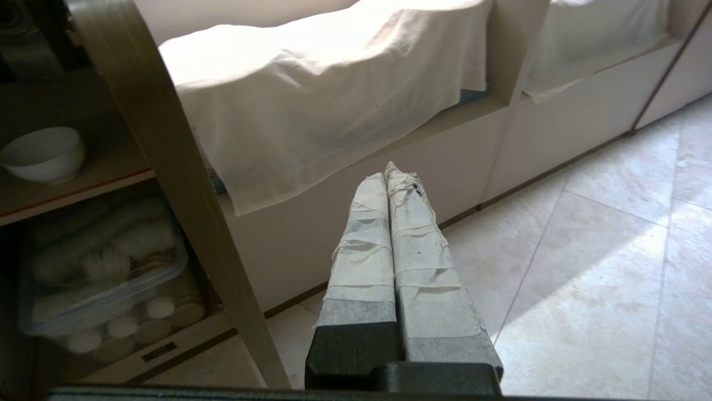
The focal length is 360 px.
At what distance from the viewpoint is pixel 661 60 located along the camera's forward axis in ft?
4.062

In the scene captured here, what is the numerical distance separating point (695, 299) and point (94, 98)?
5.232ft

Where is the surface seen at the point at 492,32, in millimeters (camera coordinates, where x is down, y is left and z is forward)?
(-417, -334, 883)

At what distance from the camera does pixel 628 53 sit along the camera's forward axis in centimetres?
112.8

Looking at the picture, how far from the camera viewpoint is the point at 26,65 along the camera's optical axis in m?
0.677

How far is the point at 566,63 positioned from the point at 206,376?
1266mm

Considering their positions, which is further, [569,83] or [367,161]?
[569,83]

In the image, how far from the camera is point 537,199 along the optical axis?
1.240 meters

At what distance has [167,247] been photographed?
0.838m

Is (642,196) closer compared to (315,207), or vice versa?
(315,207)

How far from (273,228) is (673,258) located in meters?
1.178

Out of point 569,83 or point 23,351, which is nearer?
point 23,351

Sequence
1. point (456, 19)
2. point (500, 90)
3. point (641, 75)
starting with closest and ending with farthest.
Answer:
point (456, 19) → point (500, 90) → point (641, 75)

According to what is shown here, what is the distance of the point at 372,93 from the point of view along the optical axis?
0.762 meters

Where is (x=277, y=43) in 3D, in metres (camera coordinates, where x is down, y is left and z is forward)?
(-0.310, 0.157, 0.705)

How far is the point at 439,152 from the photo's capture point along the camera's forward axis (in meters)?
0.921

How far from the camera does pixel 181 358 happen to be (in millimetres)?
886

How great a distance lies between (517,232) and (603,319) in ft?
1.081

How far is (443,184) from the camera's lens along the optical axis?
3.347 feet

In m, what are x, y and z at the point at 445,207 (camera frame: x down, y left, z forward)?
(0.019, -0.269, 1.091)

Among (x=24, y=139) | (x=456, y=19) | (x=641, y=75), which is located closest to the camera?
(x=24, y=139)

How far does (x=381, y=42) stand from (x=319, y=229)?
0.436 m

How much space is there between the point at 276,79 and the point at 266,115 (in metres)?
0.067
